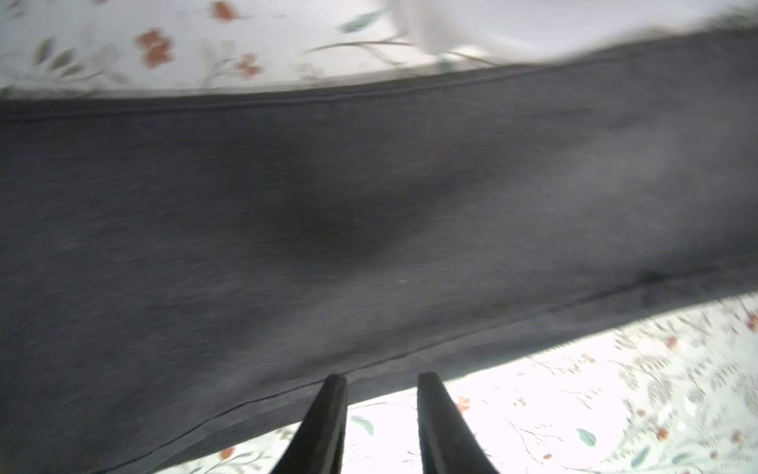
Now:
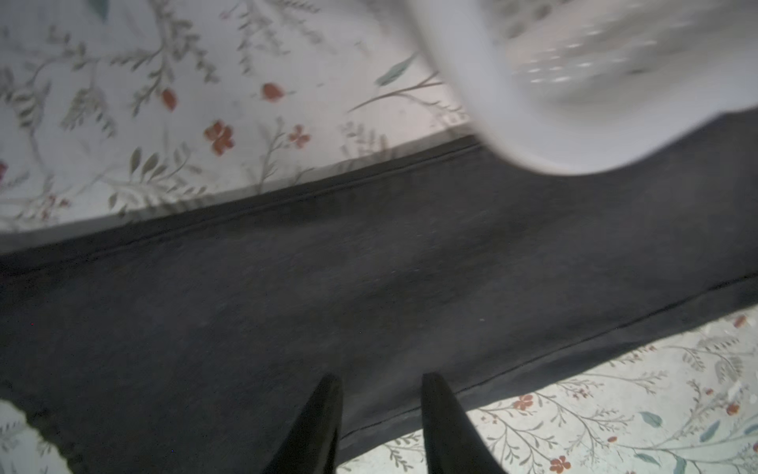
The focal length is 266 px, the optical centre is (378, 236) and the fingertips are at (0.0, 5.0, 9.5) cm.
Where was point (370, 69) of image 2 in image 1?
[334, 12]
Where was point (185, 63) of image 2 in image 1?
out of view
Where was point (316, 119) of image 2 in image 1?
[269, 52]
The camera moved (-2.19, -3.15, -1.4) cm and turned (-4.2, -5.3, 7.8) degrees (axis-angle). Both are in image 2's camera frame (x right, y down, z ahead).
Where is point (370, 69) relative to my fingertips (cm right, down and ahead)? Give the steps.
Same point in image 1: (334, 12)
Lens distortion: small
Without the rotation = (334, 12) rotated by (4.2, 5.3, -7.8) degrees = (324, -12)
Disparity in y = -12 - 69 = -81 px
Pixels from centre = -12 - 236 = -248 px
Depth = (focal length × move down - pixels from centre × move ahead) / disparity = (266 × (-3.15) - (-248) × (-1.4)) / (-81) = (-837.9 - 347.2) / (-81) = -1185.1 / (-81) = 14.6 cm
Right of the camera ≈ -0.4 cm
Down from the camera ≈ -8.6 cm
Offset = (right, down, depth) - fingertips = (-0.4, -8.6, 14.6) - (0.0, 5.0, 9.5) = (-0.4, -13.6, 5.1) cm
Between the fingers? no
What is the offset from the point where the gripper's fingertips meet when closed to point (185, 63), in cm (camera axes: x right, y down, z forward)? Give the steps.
Same point in image 1: out of view, so can't triangulate
Depth ≈ 14.5 cm
Right of the camera ≈ -10.5 cm
Down from the camera ≈ -8.9 cm
Offset = (right, down, depth) - fingertips = (-10.5, -8.9, 14.5) - (0.0, 5.0, 9.5) = (-10.5, -13.9, 5.0) cm
Between the fingers? no
